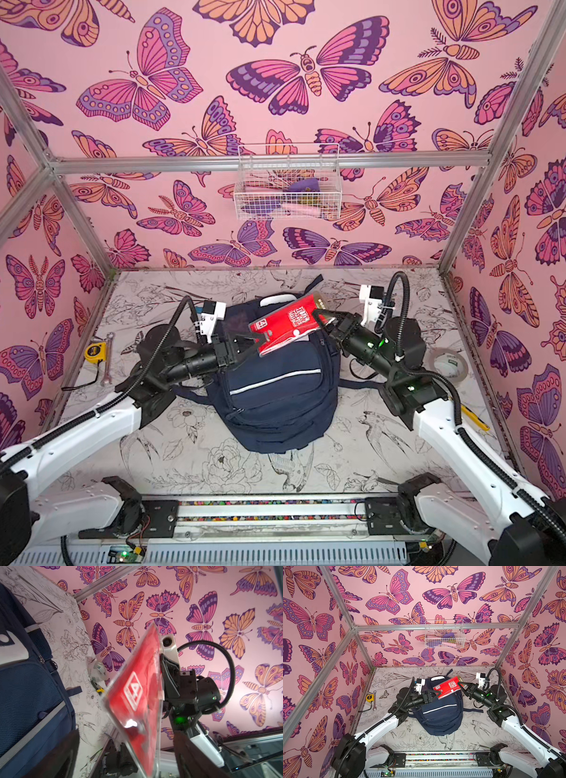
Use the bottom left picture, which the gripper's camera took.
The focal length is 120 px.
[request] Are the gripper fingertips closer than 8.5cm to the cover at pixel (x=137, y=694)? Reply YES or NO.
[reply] YES.
